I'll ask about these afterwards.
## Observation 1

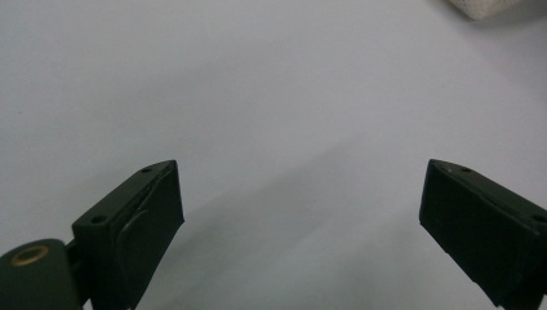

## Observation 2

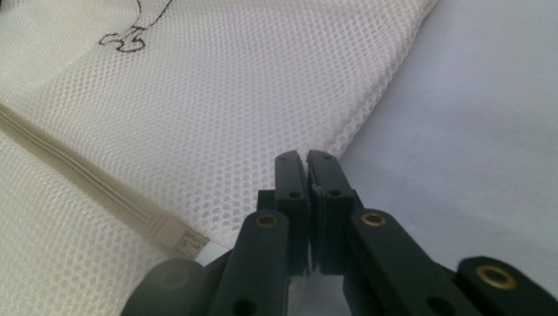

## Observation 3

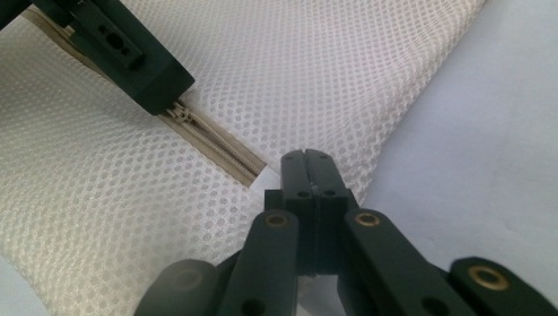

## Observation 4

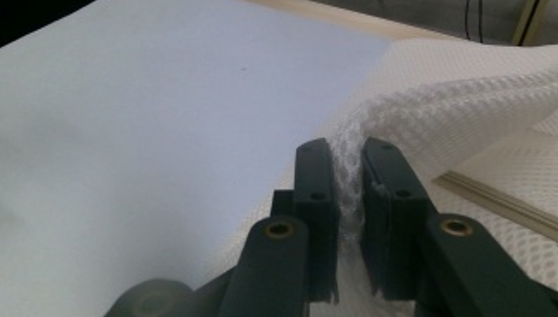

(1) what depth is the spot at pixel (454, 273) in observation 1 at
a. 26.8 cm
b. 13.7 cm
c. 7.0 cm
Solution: b
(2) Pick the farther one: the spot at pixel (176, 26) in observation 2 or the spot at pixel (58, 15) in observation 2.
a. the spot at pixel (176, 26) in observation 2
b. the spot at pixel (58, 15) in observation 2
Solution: b
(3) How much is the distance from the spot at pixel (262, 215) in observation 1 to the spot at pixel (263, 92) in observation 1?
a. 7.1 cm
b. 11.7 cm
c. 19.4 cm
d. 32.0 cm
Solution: a
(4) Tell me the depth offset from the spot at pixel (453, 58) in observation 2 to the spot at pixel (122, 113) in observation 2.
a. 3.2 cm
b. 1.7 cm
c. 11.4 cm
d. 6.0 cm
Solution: a
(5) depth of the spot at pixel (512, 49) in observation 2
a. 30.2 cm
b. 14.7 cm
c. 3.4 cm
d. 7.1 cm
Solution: b
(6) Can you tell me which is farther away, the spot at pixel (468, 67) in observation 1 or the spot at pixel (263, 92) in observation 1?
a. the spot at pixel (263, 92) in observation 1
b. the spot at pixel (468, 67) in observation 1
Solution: b
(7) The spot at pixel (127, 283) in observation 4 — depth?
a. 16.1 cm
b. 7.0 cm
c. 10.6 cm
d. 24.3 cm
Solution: d
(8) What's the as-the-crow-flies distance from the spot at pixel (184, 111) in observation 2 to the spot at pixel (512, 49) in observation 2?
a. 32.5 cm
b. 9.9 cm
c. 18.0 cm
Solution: c
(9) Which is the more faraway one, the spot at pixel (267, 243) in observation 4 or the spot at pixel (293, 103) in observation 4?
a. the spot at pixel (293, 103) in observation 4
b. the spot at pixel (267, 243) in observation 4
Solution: a
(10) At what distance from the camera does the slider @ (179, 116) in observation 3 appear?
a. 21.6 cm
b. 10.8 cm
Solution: b
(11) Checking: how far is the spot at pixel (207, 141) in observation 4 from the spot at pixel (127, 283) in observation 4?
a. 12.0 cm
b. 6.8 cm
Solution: a
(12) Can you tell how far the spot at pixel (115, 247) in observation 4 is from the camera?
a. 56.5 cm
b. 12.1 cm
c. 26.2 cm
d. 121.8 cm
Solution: c
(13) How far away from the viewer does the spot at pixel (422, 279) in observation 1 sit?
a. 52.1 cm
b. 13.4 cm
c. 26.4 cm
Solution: b
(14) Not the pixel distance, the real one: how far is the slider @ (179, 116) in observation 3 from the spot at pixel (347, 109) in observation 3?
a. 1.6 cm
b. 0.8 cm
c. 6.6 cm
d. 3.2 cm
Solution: c
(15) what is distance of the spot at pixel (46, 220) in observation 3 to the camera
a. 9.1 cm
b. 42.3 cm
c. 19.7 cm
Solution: a
